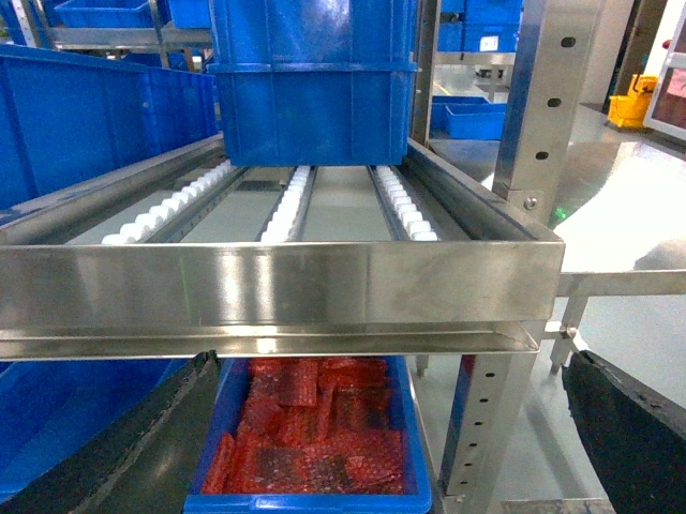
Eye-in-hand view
depth order the surface at (368, 483) vs the surface at (420, 490) - farther: the surface at (368, 483)
closest to lens, the surface at (448, 317) or the surface at (136, 420): the surface at (136, 420)
Euclidean the surface at (420, 490)–the surface at (368, 483): 11.8 centimetres
extra depth of the surface at (157, 165) over the surface at (475, 282): 33.7 centimetres
the surface at (409, 20) z distance from camera: 69.9 centimetres
